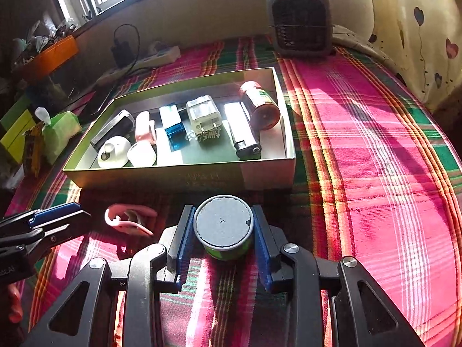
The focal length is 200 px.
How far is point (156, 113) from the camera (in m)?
0.268
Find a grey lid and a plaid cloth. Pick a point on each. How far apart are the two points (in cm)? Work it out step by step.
Grey lid: at (222, 223), depth ≈ 10.2 cm
Plaid cloth: at (383, 191), depth ≈ 12.2 cm
Offset across the image ≈ 13.2 cm
Depth offset = 12.2 − 10.2 = 2.0 cm
Distance = √(offset across the image² + depth offset²) = √(13.2² + 2.0²) = 13.4 cm
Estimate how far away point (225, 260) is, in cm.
12.0
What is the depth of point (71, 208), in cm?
14.8
